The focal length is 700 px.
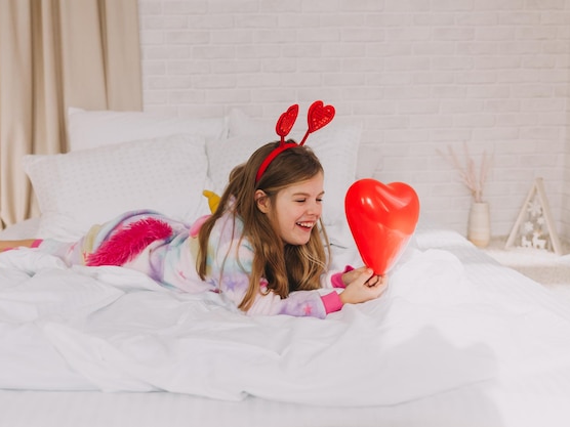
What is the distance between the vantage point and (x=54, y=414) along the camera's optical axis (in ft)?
3.75

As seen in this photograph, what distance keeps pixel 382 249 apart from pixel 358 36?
79.2 inches

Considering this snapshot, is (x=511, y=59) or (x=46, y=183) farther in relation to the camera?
(x=511, y=59)

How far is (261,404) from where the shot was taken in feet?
3.81

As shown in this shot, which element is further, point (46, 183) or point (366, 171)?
point (366, 171)

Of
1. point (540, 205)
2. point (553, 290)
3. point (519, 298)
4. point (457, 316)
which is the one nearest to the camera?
point (457, 316)

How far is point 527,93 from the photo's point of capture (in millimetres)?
3446

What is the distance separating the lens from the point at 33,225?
269cm

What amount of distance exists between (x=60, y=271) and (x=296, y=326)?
0.65m

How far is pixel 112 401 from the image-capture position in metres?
1.18

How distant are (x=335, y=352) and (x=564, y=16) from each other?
2784 millimetres

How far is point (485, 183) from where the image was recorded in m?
3.52

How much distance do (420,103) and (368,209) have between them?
2018 millimetres

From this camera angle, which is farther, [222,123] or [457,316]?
[222,123]

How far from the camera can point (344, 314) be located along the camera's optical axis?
4.85ft

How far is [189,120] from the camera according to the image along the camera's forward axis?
9.24 ft

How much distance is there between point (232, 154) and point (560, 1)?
1.93 meters

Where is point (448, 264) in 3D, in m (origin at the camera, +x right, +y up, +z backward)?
(0.38, -0.12, -1.63)

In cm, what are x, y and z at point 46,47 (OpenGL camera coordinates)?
(-106, 74, -313)

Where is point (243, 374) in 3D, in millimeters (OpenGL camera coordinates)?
(-69, -269, -1169)

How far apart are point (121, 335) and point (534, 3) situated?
2.85 m

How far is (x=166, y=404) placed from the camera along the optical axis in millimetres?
1162

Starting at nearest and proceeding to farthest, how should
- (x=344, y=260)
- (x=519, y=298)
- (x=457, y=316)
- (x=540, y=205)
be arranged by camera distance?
(x=457, y=316) < (x=519, y=298) < (x=344, y=260) < (x=540, y=205)
